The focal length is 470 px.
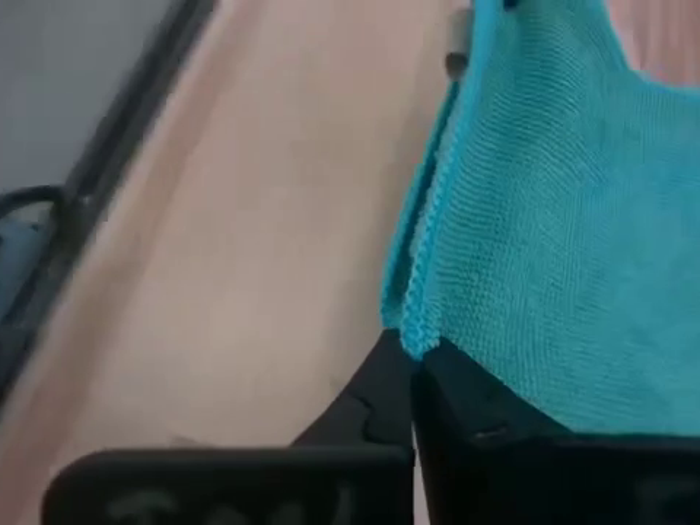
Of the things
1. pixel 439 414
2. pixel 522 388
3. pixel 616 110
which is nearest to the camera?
pixel 439 414

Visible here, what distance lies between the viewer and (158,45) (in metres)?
0.209

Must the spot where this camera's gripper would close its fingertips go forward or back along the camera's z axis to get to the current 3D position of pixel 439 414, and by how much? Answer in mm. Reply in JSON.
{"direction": "back", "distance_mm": 36}

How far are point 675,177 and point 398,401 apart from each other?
14.6 centimetres

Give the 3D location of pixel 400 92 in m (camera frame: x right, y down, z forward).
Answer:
(0.020, -0.068, 0.191)

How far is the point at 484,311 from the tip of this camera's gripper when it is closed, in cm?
3.9

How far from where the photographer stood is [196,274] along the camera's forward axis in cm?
15.7

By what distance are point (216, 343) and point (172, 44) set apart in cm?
14.2

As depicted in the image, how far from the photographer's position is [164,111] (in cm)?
19.2

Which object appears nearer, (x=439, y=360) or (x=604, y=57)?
(x=439, y=360)

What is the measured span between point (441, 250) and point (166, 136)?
0.388 ft

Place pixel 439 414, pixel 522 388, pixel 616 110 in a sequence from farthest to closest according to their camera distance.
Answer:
1. pixel 616 110
2. pixel 522 388
3. pixel 439 414

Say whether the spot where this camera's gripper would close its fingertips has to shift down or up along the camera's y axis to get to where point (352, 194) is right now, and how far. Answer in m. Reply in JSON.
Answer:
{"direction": "up", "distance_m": 0.043}

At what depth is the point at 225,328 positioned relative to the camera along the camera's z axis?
0.487ft

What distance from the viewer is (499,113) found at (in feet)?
0.525

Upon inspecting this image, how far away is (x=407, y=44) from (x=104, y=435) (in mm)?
184

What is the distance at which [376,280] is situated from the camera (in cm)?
15.3

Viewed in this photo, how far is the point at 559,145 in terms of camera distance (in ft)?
0.518

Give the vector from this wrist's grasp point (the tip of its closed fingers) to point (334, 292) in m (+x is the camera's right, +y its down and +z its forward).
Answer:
(-0.016, -0.009, 0.043)

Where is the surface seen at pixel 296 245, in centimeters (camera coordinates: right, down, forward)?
(-1.8, -0.6, 16.1)

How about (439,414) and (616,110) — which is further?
(616,110)

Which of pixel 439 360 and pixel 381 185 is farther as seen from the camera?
pixel 381 185

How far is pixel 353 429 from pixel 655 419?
109 millimetres

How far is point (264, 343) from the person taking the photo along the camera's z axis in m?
0.145

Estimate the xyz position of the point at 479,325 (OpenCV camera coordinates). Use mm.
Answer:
(37, 18, 134)

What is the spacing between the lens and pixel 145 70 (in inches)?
7.97

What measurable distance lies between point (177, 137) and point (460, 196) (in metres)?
0.112
